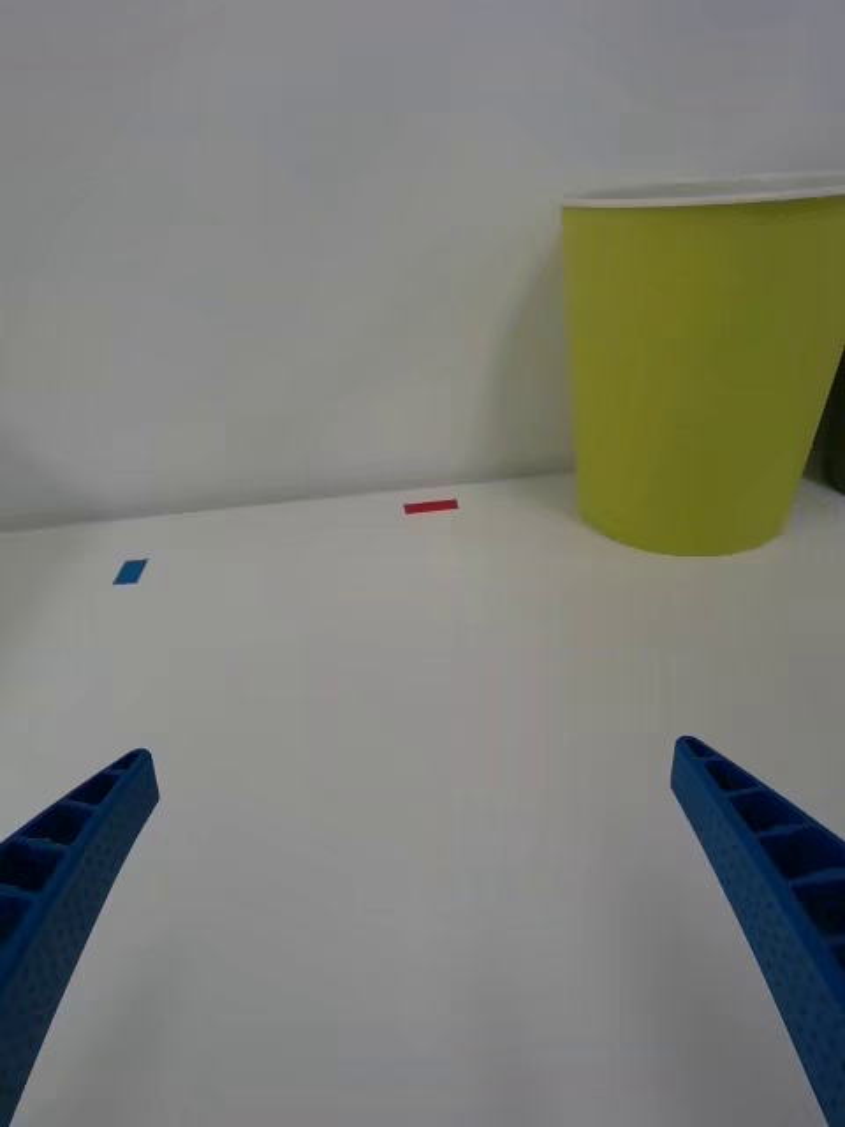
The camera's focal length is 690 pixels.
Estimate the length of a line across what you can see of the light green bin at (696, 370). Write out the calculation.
Actual size ≈ 27.8 cm
Edge pixels: (702, 187), (712, 555)
Apparent size = √((712 − 702)² + (555 − 187)²) = 368 px
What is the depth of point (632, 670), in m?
0.389
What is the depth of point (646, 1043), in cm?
22.8
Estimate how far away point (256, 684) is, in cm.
40.5
